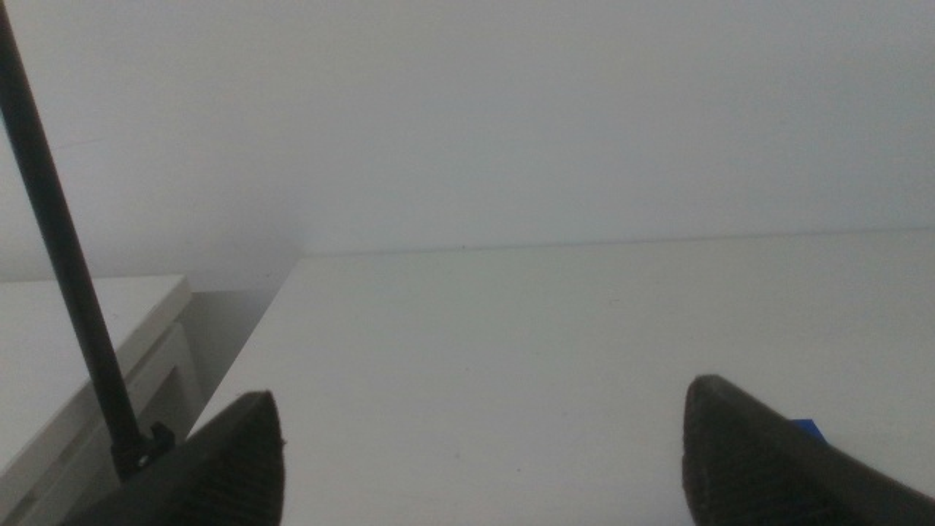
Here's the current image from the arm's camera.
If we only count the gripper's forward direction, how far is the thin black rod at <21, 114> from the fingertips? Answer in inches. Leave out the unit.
11.5

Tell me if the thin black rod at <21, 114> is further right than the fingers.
No

